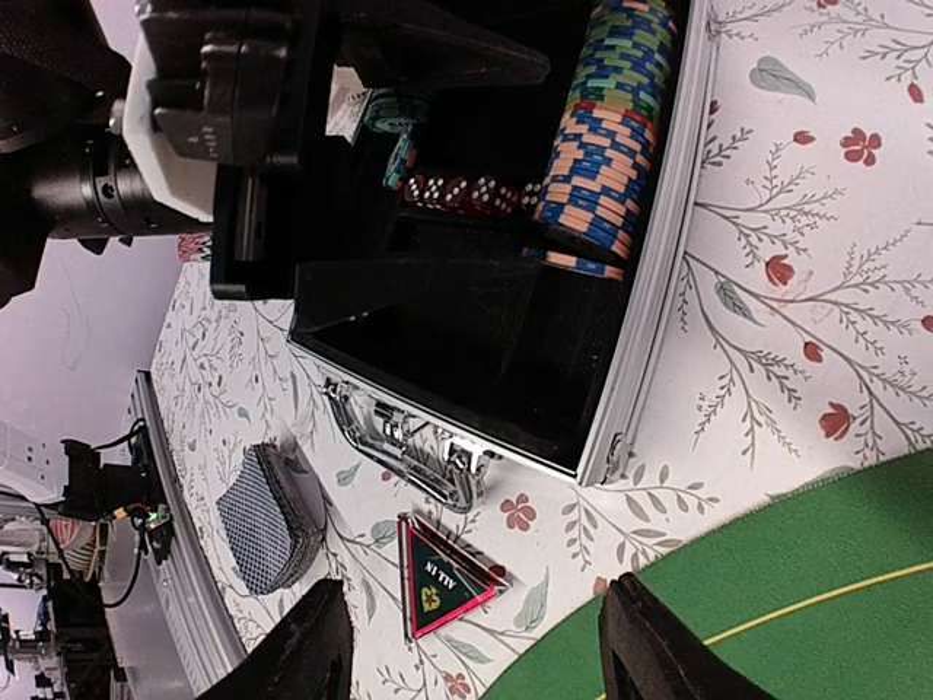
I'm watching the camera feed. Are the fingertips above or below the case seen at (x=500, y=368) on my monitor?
Below.

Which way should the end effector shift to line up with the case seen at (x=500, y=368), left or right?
Right.

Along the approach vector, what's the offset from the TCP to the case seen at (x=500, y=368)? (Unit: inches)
5 in.

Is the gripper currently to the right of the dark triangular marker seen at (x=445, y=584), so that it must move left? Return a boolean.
True

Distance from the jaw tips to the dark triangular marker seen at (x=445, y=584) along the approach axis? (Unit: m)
0.08 m.

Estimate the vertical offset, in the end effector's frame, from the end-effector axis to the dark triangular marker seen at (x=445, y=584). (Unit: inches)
Down: 4 in.

